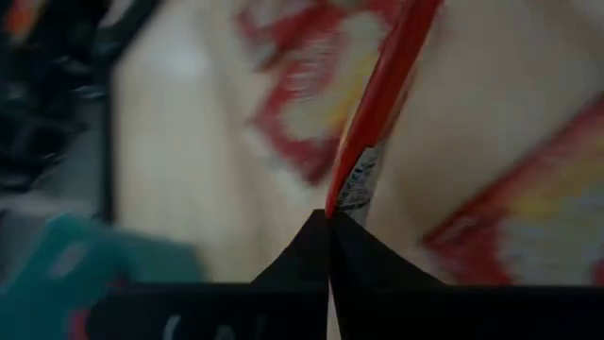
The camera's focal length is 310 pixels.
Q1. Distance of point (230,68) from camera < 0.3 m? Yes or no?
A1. No

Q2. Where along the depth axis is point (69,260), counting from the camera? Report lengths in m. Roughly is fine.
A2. Point (69,260) sits about 0.30 m away.

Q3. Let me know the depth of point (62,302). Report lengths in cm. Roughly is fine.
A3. Looks like 33 cm.

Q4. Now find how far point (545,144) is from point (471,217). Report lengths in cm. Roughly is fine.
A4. Best guess: 6 cm.

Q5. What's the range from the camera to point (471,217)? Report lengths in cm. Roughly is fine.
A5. Close to 18 cm.

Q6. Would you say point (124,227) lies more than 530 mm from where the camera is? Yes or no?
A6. No

